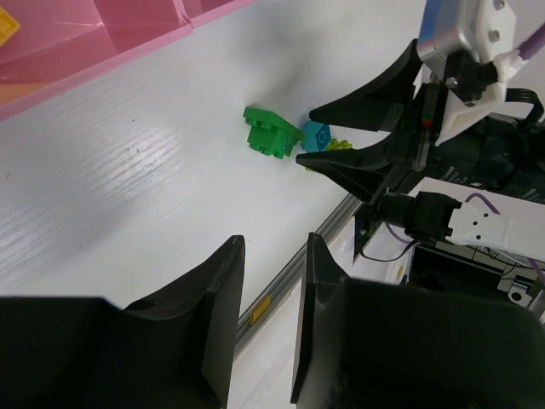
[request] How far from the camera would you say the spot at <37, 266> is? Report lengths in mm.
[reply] It's about 202 millimeters away.
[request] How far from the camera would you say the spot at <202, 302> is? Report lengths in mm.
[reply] It's about 77 millimeters away.
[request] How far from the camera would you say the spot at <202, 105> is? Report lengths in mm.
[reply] It's about 266 millimeters away.
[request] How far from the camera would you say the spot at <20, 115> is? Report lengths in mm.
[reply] It's about 174 millimeters away.
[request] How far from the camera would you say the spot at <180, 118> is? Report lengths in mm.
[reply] It's about 253 millimeters away.
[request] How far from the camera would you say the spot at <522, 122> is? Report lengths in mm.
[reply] It's about 226 millimeters away.
